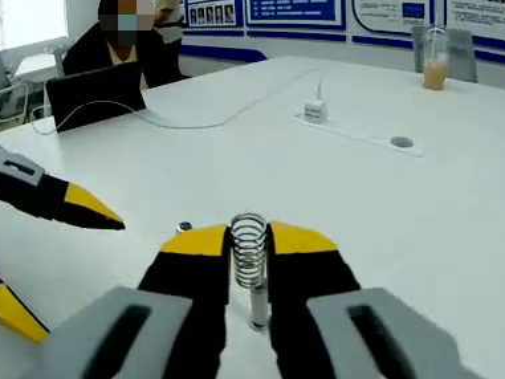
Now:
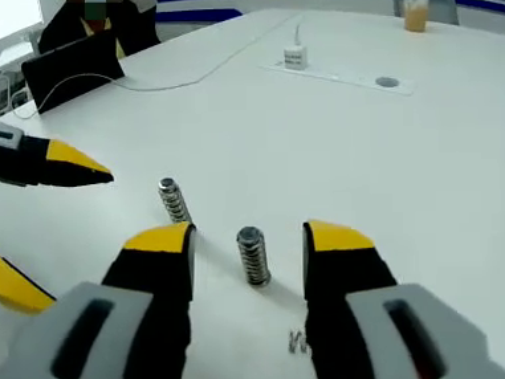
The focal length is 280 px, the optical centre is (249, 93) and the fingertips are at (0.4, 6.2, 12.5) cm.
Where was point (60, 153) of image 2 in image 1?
[77, 197]
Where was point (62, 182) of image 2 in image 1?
[76, 222]
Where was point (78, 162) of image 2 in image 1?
[94, 208]
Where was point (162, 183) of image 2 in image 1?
[180, 226]
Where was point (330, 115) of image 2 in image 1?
[344, 173]
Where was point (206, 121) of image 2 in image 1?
[224, 167]
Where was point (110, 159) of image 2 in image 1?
[127, 192]
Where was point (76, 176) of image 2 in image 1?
[90, 220]
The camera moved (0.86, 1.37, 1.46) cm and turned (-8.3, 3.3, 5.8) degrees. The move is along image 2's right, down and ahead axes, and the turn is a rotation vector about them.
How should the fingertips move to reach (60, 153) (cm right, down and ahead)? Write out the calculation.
In image 1: (77, 197)
Lens distortion: too large to triangulate
Depth by eye ≈ 14.8 cm
Right of the camera ≈ -12.3 cm
Down from the camera ≈ 3.9 cm
Offset = (right, down, depth) − fingertips = (-12.3, 3.9, 14.8) − (0.4, 6.2, 12.5) = (-12.7, -2.3, 2.3) cm
Would closing now pinch that exact spot? no
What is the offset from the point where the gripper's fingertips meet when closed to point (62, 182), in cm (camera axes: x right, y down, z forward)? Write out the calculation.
In image 1: (76, 222)
Lens distortion: too large to triangulate
Depth by eye ≈ 14.5 cm
Right of the camera ≈ -12.1 cm
Down from the camera ≈ 5.8 cm
Offset = (right, down, depth) − fingertips = (-12.1, 5.8, 14.5) − (0.4, 6.2, 12.5) = (-12.5, -0.4, 2.0) cm
Would closing now pinch that exact spot? no
